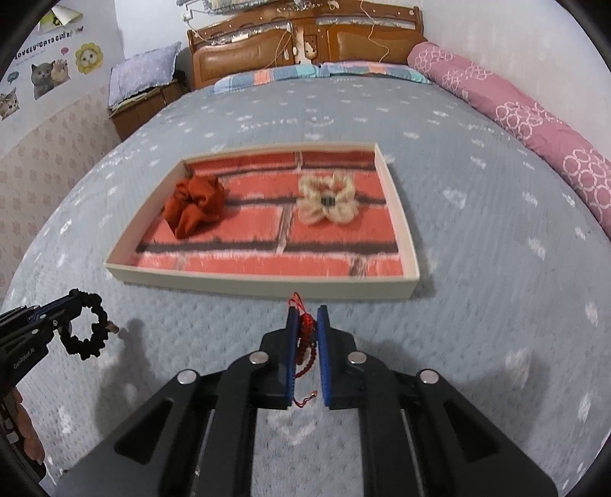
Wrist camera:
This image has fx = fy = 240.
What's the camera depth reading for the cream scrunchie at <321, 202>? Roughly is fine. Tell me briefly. About 25 centimeters.
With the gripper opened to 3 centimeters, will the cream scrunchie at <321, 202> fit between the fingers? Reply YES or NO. NO.
